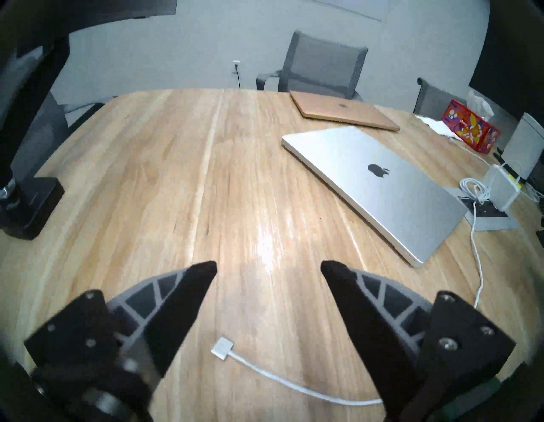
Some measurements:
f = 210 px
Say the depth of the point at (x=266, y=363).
0.164 m
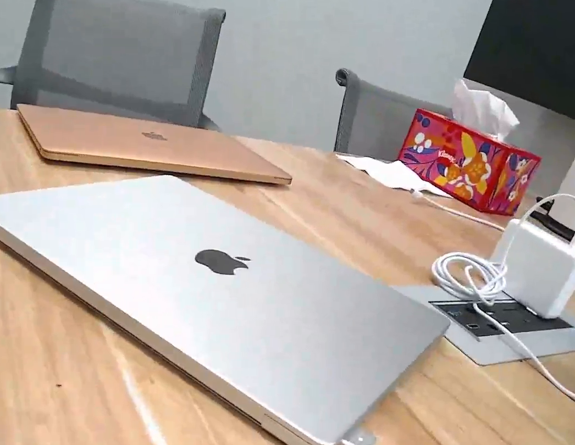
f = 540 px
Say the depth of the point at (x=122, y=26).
1.350 m
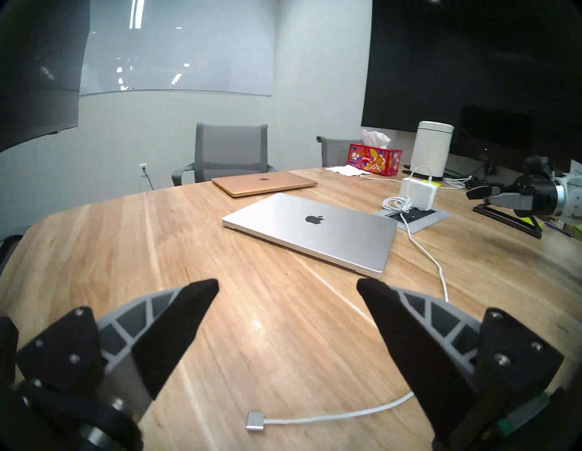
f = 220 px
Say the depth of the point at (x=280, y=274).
0.322 m
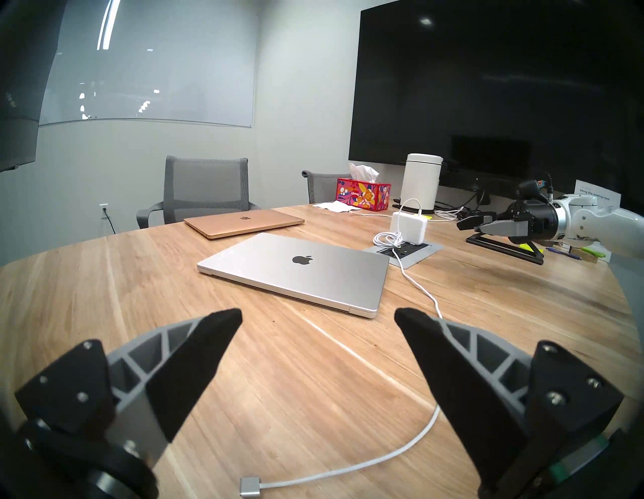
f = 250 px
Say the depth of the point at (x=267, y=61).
2.163 m
